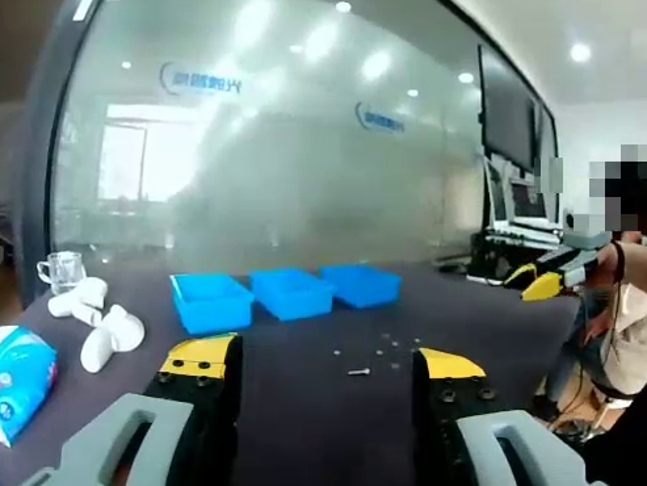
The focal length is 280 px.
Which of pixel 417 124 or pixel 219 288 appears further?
pixel 417 124

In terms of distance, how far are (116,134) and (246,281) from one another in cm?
52.8

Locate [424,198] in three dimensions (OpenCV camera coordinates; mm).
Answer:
(439, -188, 1144)

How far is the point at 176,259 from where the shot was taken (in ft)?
2.19

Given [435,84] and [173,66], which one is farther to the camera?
[435,84]

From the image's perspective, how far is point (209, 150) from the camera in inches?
26.31

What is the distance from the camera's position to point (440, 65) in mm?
1121

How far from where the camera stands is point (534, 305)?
1.713 feet

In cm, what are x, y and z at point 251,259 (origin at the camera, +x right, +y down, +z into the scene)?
(-20.7, 4.8, 78.2)

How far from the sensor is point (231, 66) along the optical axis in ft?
2.12

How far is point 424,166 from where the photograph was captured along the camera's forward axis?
44.02 inches

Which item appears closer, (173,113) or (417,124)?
(173,113)

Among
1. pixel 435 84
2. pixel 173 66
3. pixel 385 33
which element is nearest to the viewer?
pixel 173 66

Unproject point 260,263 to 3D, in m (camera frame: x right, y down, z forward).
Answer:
(-0.184, 0.060, 0.800)

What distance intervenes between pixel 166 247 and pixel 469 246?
1.45 metres

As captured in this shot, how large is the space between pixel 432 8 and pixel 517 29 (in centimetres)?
107.6

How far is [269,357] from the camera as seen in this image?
0.35m

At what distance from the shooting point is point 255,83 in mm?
694

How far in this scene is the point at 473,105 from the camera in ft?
4.31

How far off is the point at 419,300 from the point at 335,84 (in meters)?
0.73

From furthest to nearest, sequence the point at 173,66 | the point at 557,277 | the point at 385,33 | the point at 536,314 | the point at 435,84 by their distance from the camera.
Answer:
1. the point at 435,84
2. the point at 385,33
3. the point at 173,66
4. the point at 536,314
5. the point at 557,277

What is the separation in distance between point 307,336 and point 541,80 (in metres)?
3.30

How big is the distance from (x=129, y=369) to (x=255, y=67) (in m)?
0.80
